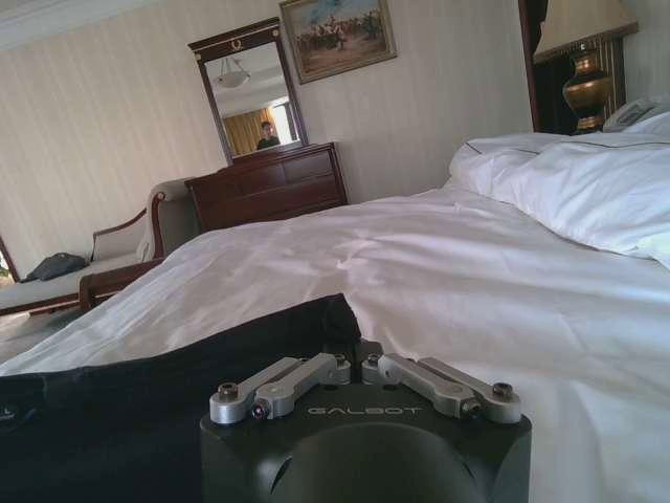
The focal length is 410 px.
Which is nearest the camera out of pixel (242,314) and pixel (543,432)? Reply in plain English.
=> The nearer one is pixel (543,432).
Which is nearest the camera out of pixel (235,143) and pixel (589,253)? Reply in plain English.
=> The nearer one is pixel (589,253).
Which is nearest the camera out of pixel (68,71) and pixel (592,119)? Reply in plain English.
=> The nearer one is pixel (592,119).
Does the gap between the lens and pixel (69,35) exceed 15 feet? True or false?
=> false
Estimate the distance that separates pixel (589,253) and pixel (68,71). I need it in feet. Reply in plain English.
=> About 13.5 feet apart.
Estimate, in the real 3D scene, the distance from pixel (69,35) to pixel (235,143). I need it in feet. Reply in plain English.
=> It's about 5.2 feet.
